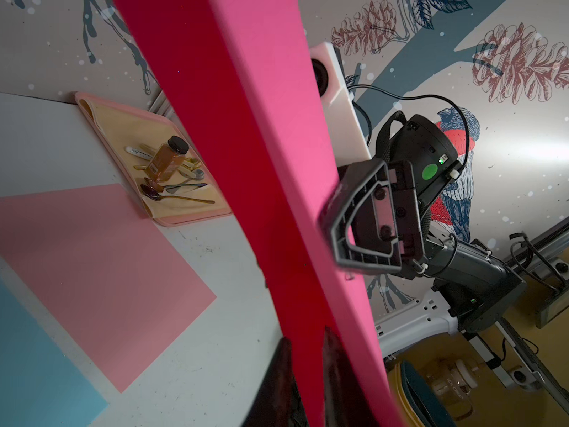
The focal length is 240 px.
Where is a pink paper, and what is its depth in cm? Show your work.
Location: (80, 242)
Edges: (37, 193), (169, 345)
Size in the image = sqrt((169 - 37)**2 + (345 - 193)**2) = 201 px
Real size ~ 29.5 cm
Depth = focal length * real size / size in the image = 240 * 29.5 / 201 = 35.2 cm
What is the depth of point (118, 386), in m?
0.297
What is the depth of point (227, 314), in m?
0.485
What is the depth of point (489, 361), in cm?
68.1
